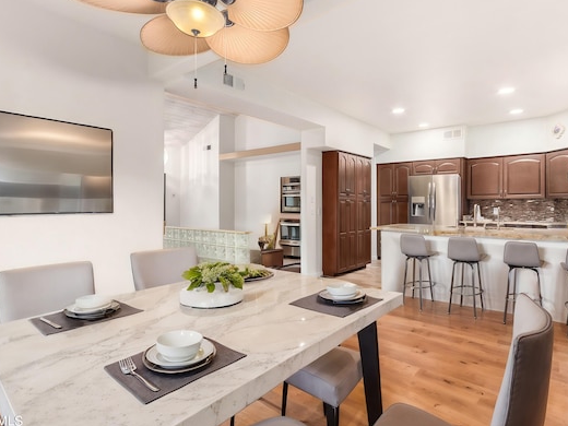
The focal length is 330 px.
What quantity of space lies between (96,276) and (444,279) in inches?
152

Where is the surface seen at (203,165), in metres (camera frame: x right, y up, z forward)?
(-2.24, 1.34, 9.44)

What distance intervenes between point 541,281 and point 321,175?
3.46 metres

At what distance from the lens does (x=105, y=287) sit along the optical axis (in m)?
3.15

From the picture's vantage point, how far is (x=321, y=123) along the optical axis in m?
5.20

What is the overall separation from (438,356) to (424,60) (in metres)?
2.90

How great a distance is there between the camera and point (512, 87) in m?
4.20

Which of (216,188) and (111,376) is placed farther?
(216,188)

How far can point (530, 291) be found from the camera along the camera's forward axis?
11.7 feet

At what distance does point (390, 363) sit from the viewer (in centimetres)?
259

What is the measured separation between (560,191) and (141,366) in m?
6.62

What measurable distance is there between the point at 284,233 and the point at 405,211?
2.84 meters

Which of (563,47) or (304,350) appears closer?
(304,350)

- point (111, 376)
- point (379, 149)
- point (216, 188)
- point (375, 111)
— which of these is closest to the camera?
point (111, 376)

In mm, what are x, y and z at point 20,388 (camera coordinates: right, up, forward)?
(-685, -456, 896)

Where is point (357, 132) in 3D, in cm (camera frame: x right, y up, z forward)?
(137, 148, 610)

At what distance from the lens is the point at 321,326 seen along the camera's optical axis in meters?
1.29

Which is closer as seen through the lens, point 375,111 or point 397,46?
point 397,46

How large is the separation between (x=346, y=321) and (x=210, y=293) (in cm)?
61

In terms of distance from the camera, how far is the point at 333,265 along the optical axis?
5694 millimetres

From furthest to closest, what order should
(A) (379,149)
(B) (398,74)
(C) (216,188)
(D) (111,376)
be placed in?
(C) (216,188)
(A) (379,149)
(B) (398,74)
(D) (111,376)

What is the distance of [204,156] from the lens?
940 centimetres

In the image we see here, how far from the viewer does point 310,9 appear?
6.84 ft
